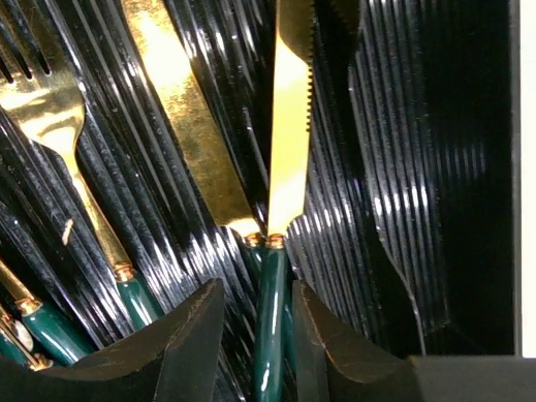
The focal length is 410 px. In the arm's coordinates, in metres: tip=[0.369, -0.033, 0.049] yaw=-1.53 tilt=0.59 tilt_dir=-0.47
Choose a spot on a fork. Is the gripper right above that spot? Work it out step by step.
Fork: pixel (28, 74)
Going straight down, the gripper lands at: (238, 256)
Error right in the picture ≈ -0.066 m
Error up in the picture ≈ 0.074 m
Picture right, in the arm's axes = (cos(yaw), sin(yaw)) = (cos(-1.53), sin(-1.53)) = (0.041, -0.999)
Picture up, in the arm's axes = (-sin(yaw), cos(yaw)) = (0.999, 0.041)
Move = error right × picture right + error up × picture up = -0.066 × (0.041, -0.999) + 0.074 × (0.999, 0.041) = (0.071, 0.069) m
Target = tip + move = (0.369, -0.033) + (0.071, 0.069) = (0.440, 0.036) m
Length of the move = √(0.071² + 0.069²) = 0.099 m
Lined up (within 0.02 m)? 0.099 ≥ 0.02, so no
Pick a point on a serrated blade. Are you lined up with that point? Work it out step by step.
Serrated blade: pixel (294, 28)
Going straight down, the gripper lands at: (238, 256)
Error right in the picture ≈ 0.023 m
Error up in the picture ≈ 0.089 m
Picture right, in the arm's axes = (cos(yaw), sin(yaw)) = (cos(-1.53), sin(-1.53)) = (0.041, -0.999)
Picture up, in the arm's axes = (-sin(yaw), cos(yaw)) = (0.999, 0.041)
Move = error right × picture right + error up × picture up = 0.023 × (0.041, -0.999) + 0.089 × (0.999, 0.041) = (0.090, -0.019) m
Target = tip + move = (0.369, -0.033) + (0.090, -0.019) = (0.459, -0.052) m
Length of the move = √(0.090² + (-0.019)²) = 0.092 m
Lined up (within 0.02 m)? 0.092 ≥ 0.02, so no
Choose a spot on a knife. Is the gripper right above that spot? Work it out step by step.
Knife: pixel (294, 7)
Going straight down, the gripper lands at: (238, 256)
Error right in the picture ≈ 0.023 m
Error up in the picture ≈ 0.096 m
Picture right, in the arm's axes = (cos(yaw), sin(yaw)) = (cos(-1.53), sin(-1.53)) = (0.041, -0.999)
Picture up, in the arm's axes = (-sin(yaw), cos(yaw)) = (0.999, 0.041)
Move = error right × picture right + error up × picture up = 0.023 × (0.041, -0.999) + 0.096 × (0.999, 0.041) = (0.097, -0.019) m
Target = tip + move = (0.369, -0.033) + (0.097, -0.019) = (0.466, -0.052) m
Length of the move = √(0.097² + (-0.019)²) = 0.099 m
Lined up (within 0.02 m)? 0.099 ≥ 0.02, so no
